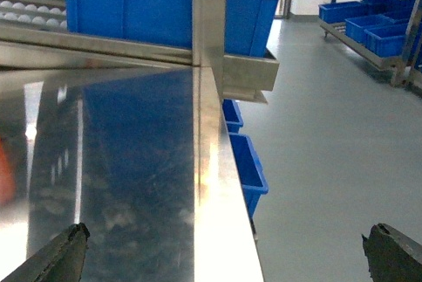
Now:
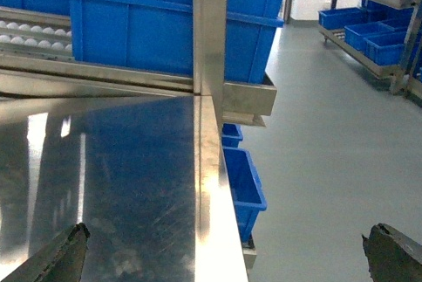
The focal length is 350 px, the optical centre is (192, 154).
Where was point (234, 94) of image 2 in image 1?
[235, 68]
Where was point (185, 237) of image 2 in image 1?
[183, 192]
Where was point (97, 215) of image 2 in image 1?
[89, 172]
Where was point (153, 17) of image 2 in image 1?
out of view
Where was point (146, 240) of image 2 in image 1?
[140, 195]
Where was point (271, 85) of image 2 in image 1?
[273, 59]
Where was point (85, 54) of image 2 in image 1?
[80, 26]
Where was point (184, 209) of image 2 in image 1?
[182, 167]
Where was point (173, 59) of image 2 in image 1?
[172, 31]
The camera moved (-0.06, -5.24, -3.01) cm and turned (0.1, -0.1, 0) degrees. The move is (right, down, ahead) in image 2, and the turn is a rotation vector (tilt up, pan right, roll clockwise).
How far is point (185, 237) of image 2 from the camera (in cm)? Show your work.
In image 1: (183, 192)
Lens distortion: small
With the camera's turn undone = (183, 192) rotated by (-0.1, 0.1, 0) degrees = (184, 193)
Shift in y = 193 - 237 = -44 px
Pixels from centre = 193 - 154 = 39 px
Depth = (focal length * move down - pixels from centre * move ahead) / shift = (350 * (-5.24) - 39 * (-3.01)) / (-44) = (-1834 - (-117.39)) / (-44) = -1716.61 / (-44) = 39.0 cm
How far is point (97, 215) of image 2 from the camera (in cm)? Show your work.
In image 1: (89, 172)
Lens distortion: small
With the camera's turn undone = (89, 172) rotated by (-0.1, 0.1, 0) degrees = (90, 173)
Shift in y = 173 - 215 = -42 px
Pixels from centre = 173 - 154 = 19 px
Depth = (focal length * move down - pixels from centre * move ahead) / shift = (350 * (-5.24) - 19 * (-3.01)) / (-42) = (-1834 - (-57.19)) / (-42) = -1776.81 / (-42) = 42.3 cm
